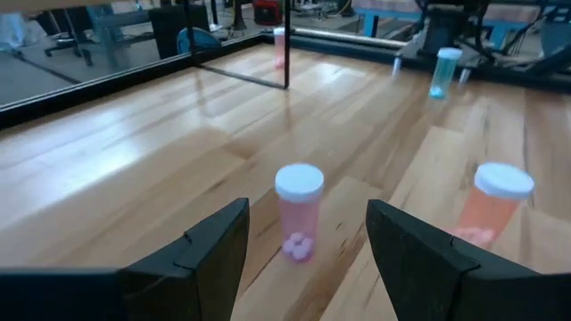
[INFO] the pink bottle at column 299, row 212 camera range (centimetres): 16
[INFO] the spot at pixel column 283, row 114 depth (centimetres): 36
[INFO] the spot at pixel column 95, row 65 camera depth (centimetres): 317
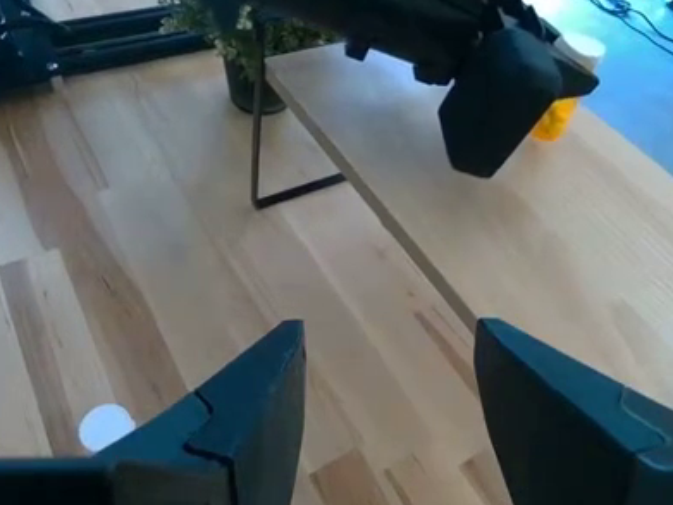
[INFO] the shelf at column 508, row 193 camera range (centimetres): 33
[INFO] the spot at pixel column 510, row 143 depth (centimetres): 28
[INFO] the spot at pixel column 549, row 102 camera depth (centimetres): 26
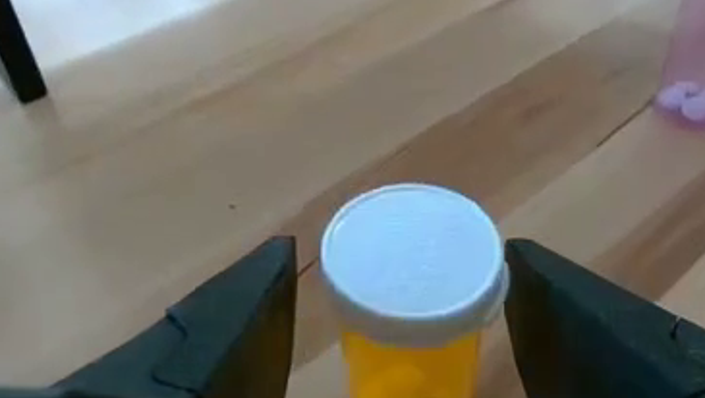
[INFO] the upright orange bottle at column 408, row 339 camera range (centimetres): 8
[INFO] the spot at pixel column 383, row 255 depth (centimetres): 9
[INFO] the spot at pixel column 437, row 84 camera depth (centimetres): 23
